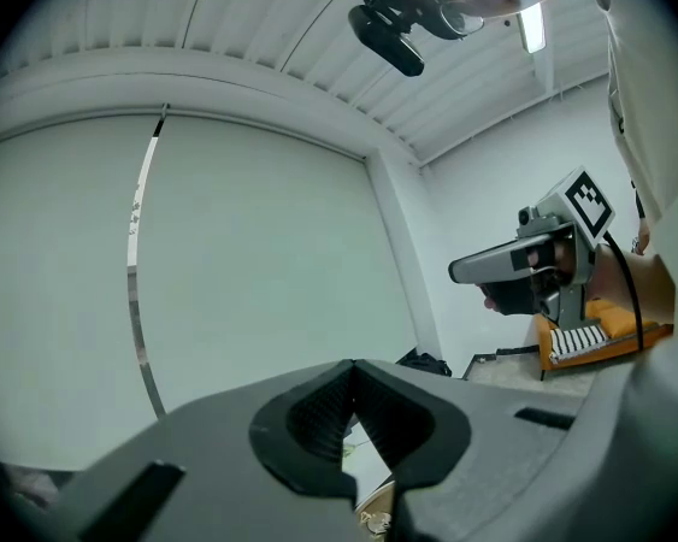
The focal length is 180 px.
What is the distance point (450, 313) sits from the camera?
1.666m

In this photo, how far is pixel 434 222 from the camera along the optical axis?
2024 mm

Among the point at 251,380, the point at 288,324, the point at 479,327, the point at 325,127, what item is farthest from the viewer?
the point at 479,327

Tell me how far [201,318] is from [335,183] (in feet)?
4.330

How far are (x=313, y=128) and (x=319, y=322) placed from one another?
60.22 inches

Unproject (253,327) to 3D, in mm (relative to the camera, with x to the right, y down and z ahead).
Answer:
(-409, 266, 808)

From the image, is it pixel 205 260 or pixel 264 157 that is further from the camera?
pixel 264 157

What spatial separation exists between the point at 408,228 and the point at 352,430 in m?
1.642

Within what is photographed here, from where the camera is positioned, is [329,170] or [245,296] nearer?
[245,296]

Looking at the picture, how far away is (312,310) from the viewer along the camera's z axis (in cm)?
101.7

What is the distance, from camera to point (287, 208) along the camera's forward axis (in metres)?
1.090

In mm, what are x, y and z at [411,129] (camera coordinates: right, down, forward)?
(865, -1746, 1795)

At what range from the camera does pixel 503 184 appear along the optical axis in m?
1.601

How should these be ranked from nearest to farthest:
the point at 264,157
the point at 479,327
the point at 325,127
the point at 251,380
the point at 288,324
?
the point at 251,380 < the point at 288,324 < the point at 264,157 < the point at 325,127 < the point at 479,327

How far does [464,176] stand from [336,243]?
2.103 metres

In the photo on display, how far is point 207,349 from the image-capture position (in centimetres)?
66.1

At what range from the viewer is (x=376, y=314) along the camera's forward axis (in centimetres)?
130.1

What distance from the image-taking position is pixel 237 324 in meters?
0.770

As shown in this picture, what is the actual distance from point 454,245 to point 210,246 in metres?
2.539

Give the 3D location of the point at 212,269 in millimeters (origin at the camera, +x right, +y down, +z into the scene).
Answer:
(-592, -8, 763)

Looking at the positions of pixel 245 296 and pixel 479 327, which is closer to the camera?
pixel 245 296

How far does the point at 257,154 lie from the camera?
1.047 meters

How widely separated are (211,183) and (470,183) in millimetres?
2718
